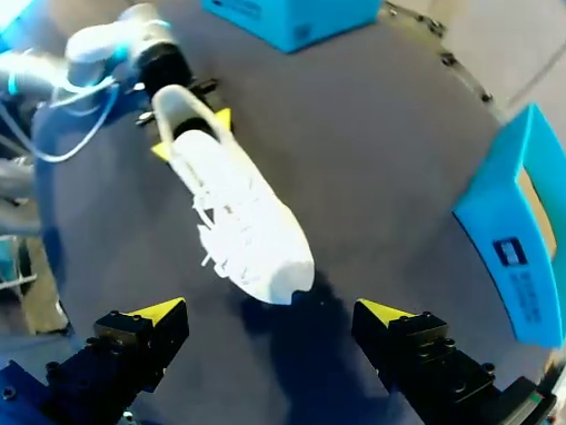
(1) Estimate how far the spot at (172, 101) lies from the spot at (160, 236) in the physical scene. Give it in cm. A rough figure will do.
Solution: My estimate is 19 cm.
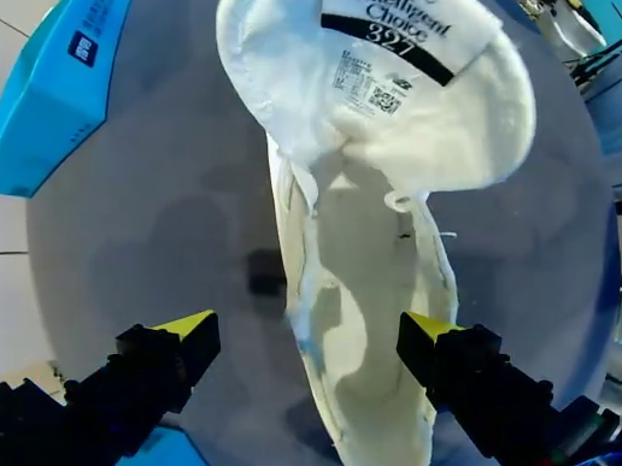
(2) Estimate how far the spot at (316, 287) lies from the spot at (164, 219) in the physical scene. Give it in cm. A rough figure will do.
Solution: My estimate is 16 cm.
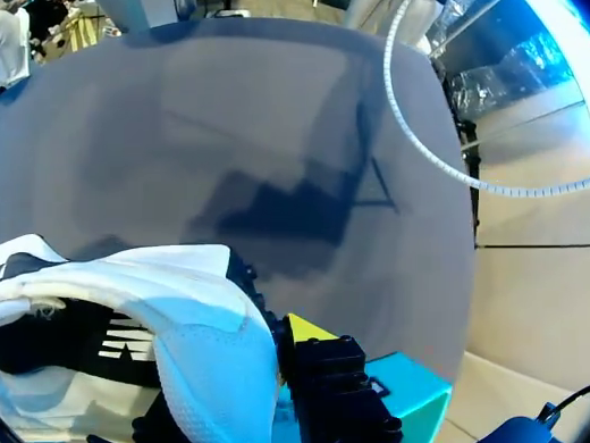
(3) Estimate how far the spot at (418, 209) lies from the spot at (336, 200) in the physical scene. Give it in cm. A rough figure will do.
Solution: My estimate is 16 cm.
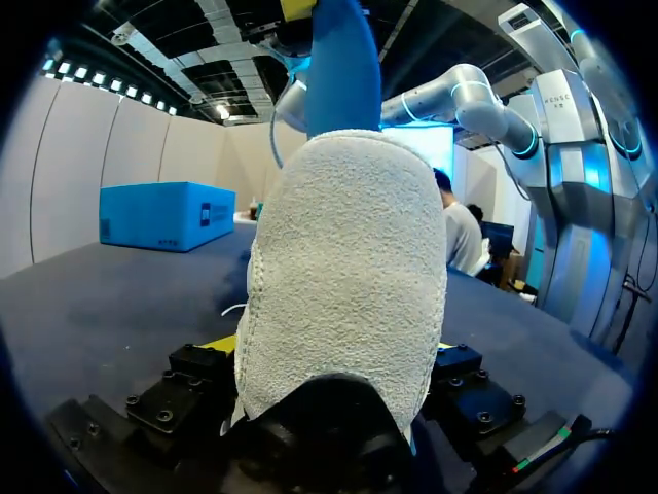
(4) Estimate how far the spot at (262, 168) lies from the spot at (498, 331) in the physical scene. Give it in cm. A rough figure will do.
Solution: My estimate is 261 cm.
